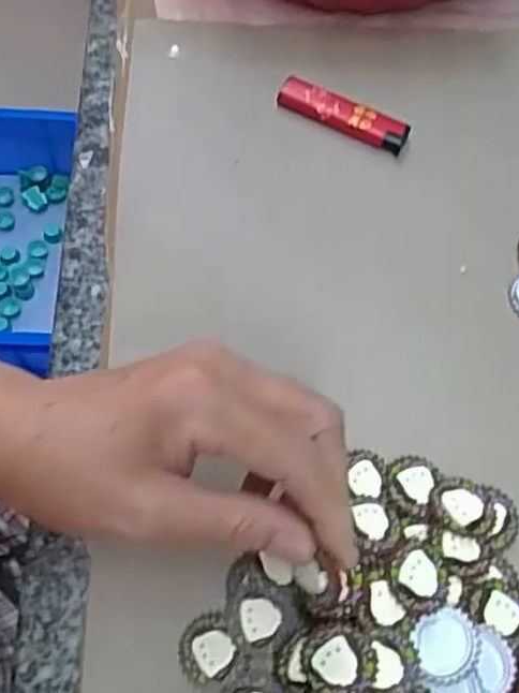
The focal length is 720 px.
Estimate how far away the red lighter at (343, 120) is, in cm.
39.7
